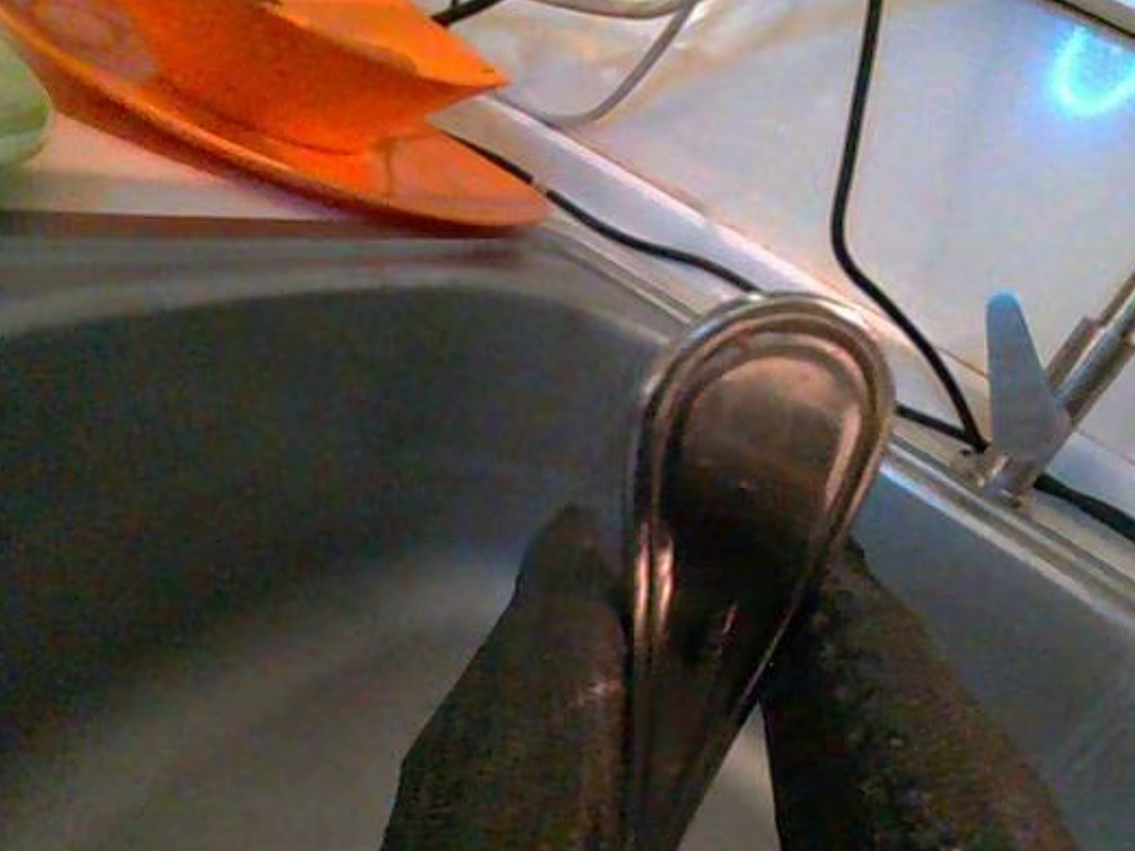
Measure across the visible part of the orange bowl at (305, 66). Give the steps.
True span ≈ 13.8 cm
Edge pixels: (160, 66), (490, 66)
Apparent span = 490 − 160 = 330 px
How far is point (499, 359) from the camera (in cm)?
37.7
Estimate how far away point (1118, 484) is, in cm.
43.6
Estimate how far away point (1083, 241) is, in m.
0.416
